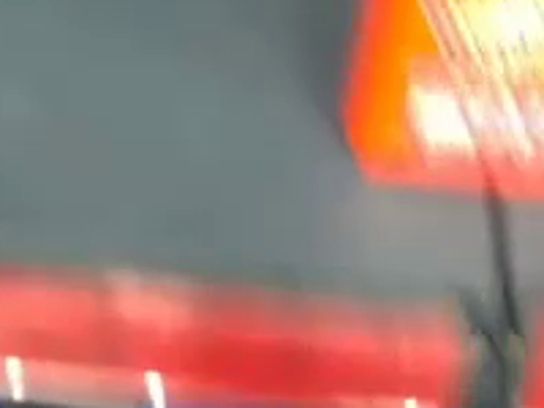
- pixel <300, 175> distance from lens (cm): 29.3
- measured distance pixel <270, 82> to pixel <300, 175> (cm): 4.1
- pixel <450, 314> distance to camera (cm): 26.9
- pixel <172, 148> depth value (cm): 29.7
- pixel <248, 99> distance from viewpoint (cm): 31.0
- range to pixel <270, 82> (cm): 31.5
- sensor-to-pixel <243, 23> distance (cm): 33.0
